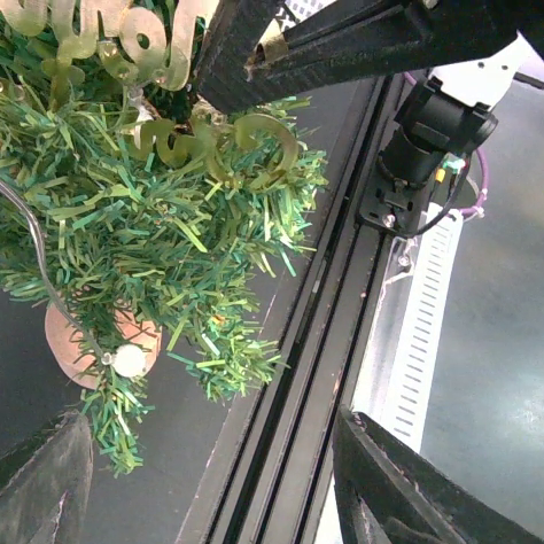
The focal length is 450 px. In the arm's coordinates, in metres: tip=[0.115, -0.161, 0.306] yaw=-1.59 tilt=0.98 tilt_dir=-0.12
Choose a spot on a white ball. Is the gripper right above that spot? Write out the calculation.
White ball: at (127, 364)
Going straight down, the gripper lands at: (161, 508)
Gap right in the picture ≈ -0.025 m
Gap up in the picture ≈ 0.046 m
Picture right, in the arm's axes = (cos(yaw), sin(yaw)) = (cos(-1.59), sin(-1.59)) = (-0.019, -1.000)
Picture up, in the arm's axes = (-sin(yaw), cos(yaw)) = (1.000, -0.019)
Move = gap right * picture right + gap up * picture up = -0.025 * (-0.019, -1.000) + 0.046 * (1.000, -0.019) = (0.046, 0.024) m
Goal = tip + move = (0.115, -0.161) + (0.046, 0.024) = (0.161, -0.137) m
Distance to move = sqrt(0.046^2 + 0.024^2) = 0.052 m
Lined up (within 0.02 m)? 0.052 >= 0.02, so no
